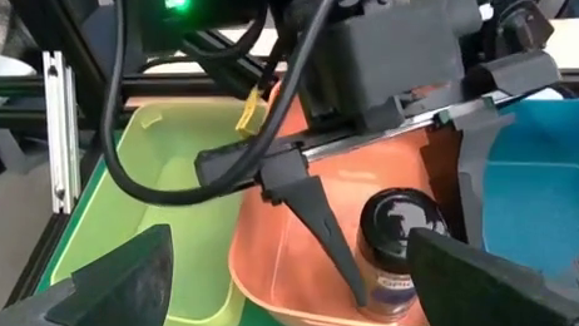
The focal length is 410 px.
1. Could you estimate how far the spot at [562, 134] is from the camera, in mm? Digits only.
341
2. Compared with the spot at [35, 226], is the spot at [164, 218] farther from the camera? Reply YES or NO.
NO
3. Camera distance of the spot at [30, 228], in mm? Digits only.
1353
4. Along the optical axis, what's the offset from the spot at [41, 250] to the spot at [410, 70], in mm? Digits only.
-193
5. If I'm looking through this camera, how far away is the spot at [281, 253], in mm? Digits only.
327
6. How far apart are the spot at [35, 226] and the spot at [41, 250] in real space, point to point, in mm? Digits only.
1227
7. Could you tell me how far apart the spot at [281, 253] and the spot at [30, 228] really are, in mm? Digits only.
1380
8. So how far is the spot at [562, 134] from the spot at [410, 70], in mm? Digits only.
255
